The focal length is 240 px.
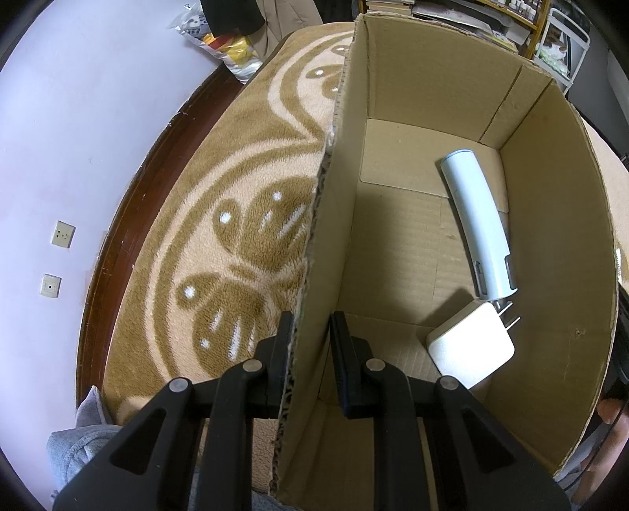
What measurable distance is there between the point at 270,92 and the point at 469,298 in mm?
309

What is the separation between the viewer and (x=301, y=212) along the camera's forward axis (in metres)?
0.200

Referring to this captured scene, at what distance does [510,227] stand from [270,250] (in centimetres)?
20.4

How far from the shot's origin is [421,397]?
0.064 metres

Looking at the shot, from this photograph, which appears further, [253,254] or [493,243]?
[253,254]

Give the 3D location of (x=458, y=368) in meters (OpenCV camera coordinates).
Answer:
(0.091, 0.069, 0.118)

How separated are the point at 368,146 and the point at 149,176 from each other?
0.994 meters

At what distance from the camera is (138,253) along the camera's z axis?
2.776 feet

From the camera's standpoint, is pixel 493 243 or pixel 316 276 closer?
pixel 316 276

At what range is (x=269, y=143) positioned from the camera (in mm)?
226

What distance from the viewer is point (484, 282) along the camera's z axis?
5.30 inches

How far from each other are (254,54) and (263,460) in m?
1.123

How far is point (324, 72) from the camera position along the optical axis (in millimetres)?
240

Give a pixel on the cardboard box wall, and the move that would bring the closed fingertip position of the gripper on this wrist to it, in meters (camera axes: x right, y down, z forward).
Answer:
(315, 275), offset (0.001, -0.029, -0.058)

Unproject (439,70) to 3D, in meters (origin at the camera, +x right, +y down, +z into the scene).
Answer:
(0.088, -0.128, 0.111)

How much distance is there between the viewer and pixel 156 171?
0.834 m

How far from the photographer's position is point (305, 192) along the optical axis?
0.668 feet
